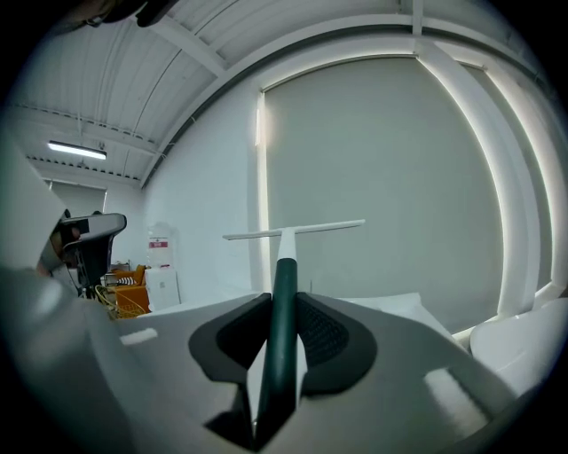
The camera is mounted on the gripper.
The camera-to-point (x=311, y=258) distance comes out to 724 mm.
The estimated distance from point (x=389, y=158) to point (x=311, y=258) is 694 mm.
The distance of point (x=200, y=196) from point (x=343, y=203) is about 1061 mm.
